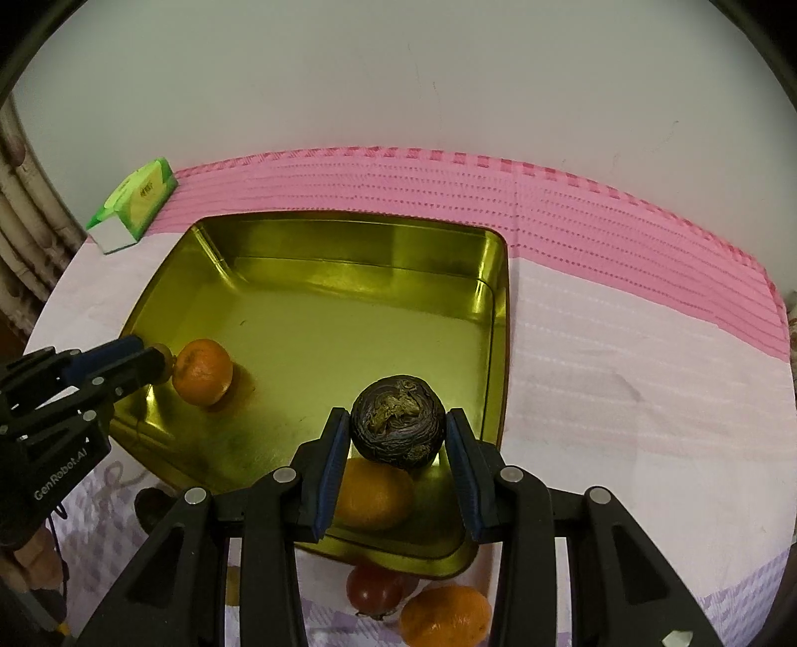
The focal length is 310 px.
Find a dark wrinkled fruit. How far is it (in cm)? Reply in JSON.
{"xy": [397, 432], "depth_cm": 10.7}
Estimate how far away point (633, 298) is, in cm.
19.0
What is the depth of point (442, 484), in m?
0.141
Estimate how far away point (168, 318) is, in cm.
18.9
